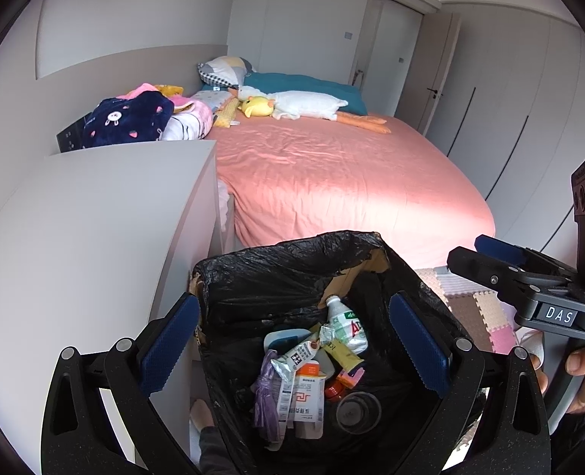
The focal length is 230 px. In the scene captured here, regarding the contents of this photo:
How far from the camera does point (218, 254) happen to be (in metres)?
0.58

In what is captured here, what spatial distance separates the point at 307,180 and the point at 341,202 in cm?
15.4

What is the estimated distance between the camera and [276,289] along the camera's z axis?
38.9 centimetres

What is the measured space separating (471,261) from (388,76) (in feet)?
14.26

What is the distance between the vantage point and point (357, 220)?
0.91 meters

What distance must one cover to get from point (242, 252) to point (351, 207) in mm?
637

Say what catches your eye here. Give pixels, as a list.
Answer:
- white cabinet (86, 228)

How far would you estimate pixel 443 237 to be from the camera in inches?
38.99

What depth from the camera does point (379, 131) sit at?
1411 millimetres

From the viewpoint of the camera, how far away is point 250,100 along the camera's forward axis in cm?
127.2

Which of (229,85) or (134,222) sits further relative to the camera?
(229,85)

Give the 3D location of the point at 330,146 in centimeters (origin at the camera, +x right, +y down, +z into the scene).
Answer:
(19.4, -46.9, 112.7)

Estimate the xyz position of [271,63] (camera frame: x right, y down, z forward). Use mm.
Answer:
(-250, -2020, 2153)

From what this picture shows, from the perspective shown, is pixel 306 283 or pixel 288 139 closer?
pixel 306 283

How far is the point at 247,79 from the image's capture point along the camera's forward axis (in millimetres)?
1518

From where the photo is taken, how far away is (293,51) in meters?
2.07

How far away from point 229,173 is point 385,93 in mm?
3853

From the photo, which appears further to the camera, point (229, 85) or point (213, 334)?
point (229, 85)
